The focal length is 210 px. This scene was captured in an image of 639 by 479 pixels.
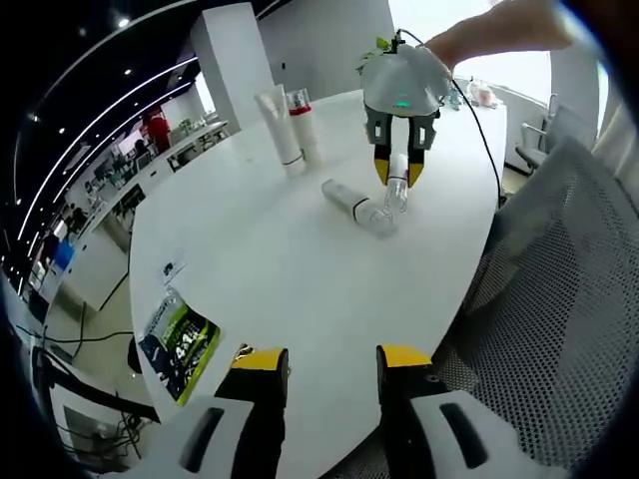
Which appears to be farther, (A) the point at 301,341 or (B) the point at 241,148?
(B) the point at 241,148

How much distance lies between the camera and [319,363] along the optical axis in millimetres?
167

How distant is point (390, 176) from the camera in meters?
0.267

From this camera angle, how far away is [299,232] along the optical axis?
0.283 metres

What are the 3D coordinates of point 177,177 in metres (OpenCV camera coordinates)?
(-0.660, -0.327, 0.696)

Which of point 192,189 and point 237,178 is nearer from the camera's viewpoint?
point 237,178

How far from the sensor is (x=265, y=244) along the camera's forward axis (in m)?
0.279

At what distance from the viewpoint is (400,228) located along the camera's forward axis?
0.252 metres

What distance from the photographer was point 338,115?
694mm

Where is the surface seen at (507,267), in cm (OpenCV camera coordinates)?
(19.9, 1.7, 17.3)

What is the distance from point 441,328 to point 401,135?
1.577 ft

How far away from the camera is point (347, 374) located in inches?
6.17

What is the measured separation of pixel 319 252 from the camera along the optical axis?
25.1 centimetres

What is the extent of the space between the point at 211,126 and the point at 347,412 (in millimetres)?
3015

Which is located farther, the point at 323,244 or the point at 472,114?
the point at 472,114

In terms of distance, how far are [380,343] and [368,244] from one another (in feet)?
0.381

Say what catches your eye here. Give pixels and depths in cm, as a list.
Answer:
- bottle [398, 185]: 25.3 cm
- table [300, 270]: 23.9 cm

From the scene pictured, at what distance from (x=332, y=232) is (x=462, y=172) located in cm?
27.4
